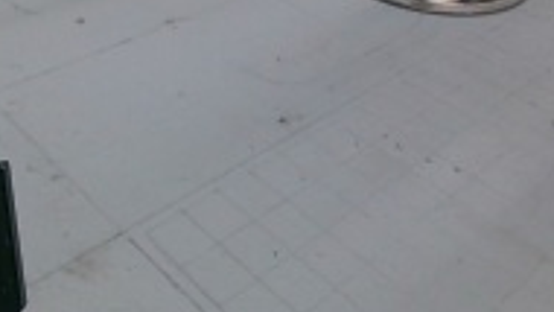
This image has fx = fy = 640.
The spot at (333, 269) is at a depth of 10.1 in.
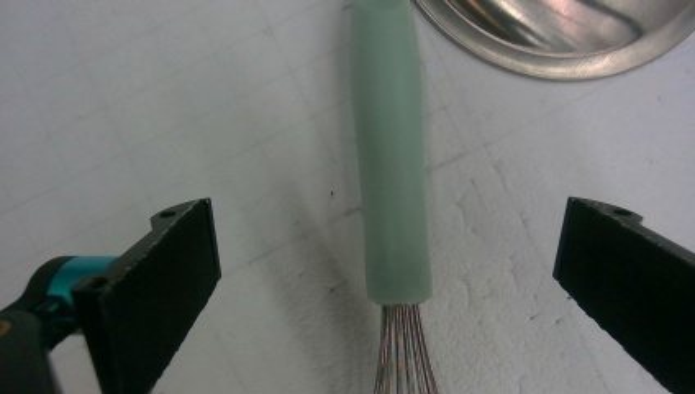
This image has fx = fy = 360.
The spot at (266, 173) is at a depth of 5.4 in.
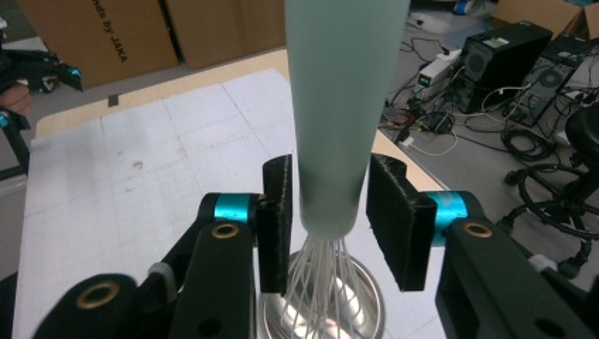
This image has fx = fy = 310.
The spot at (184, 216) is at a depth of 17.6 in.
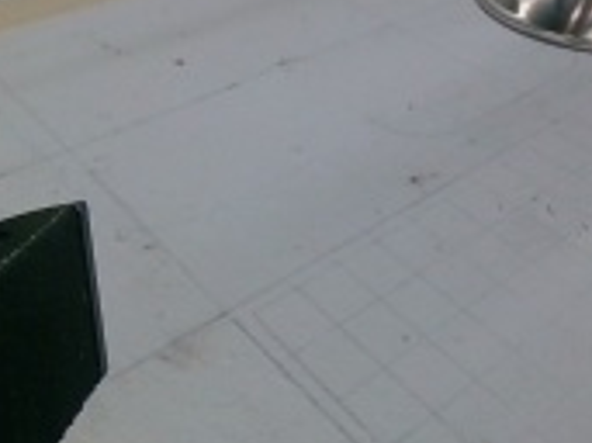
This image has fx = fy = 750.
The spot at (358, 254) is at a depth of 11.6 in.
